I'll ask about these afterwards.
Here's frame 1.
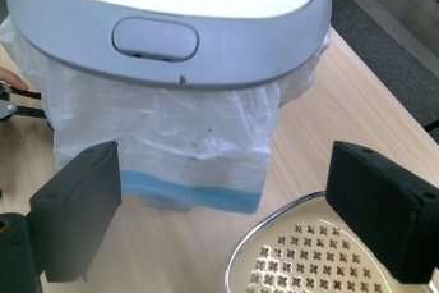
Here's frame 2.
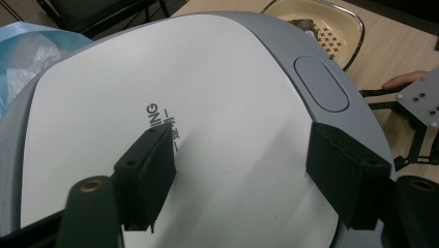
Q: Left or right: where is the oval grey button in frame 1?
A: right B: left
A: B
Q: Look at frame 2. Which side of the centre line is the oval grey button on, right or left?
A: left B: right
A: B
